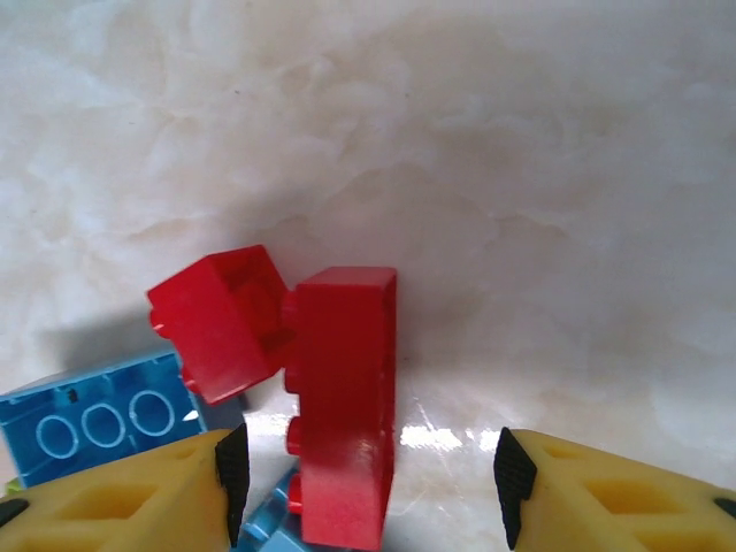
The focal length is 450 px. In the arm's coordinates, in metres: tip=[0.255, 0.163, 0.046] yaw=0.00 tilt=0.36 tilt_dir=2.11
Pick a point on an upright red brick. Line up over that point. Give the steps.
Upright red brick: at (345, 403)
Where the gripper would land: (377, 434)
Gap right in the image ≈ -0.008 m
Gap up in the image ≈ 0.007 m
Image right, in the arm's axes = (cos(yaw), sin(yaw)) = (cos(0.00), sin(0.00)) = (1.000, 0.000)
Image up, in the arm's axes = (-sin(yaw), cos(yaw)) = (0.000, 1.000)
Move = gap right · image right + gap up · image up = -0.008 · (1.000, 0.000) + 0.007 · (0.000, 1.000) = (-0.008, 0.007) m
New position = tip + move = (0.255, 0.163) + (-0.008, 0.007) = (0.247, 0.170) m
Distance to move = √((-0.008)² + 0.007²) = 0.011 m
Lined up to begin with (within 0.02 m)? 0.011 < 0.02, so yes
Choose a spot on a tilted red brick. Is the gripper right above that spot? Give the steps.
Tilted red brick: at (219, 322)
Where the gripper would land: (377, 434)
Gap right in the image ≈ -0.037 m
Gap up in the image ≈ 0.024 m
Image right, in the arm's axes = (cos(yaw), sin(yaw)) = (cos(0.00), sin(0.00)) = (1.000, 0.000)
Image up, in the arm's axes = (-sin(yaw), cos(yaw)) = (0.000, 1.000)
Move = gap right · image right + gap up · image up = -0.037 · (1.000, 0.000) + 0.024 · (0.000, 1.000) = (-0.037, 0.024) m
New position = tip + move = (0.255, 0.163) + (-0.037, 0.024) = (0.218, 0.187) m
Distance to move = √((-0.037)² + 0.024²) = 0.044 m
Lined up (within 0.02 m)? 0.044 ≥ 0.02, so no
